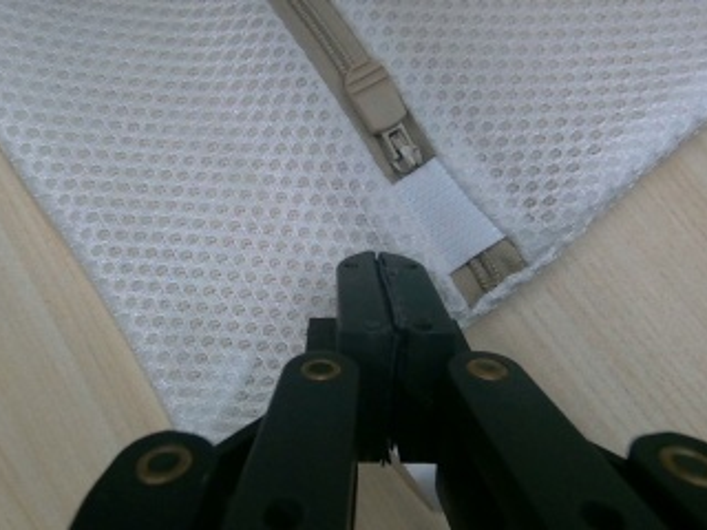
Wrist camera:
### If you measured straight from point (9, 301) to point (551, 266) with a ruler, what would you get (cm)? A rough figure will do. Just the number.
13

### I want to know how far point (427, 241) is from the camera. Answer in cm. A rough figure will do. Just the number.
12

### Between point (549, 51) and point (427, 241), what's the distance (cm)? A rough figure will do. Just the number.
6

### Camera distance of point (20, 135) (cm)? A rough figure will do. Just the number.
12

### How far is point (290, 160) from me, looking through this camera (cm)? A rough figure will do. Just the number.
12

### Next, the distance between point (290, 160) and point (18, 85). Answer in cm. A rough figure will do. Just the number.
8

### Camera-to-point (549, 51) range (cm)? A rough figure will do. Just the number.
12

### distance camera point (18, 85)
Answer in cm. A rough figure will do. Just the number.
12

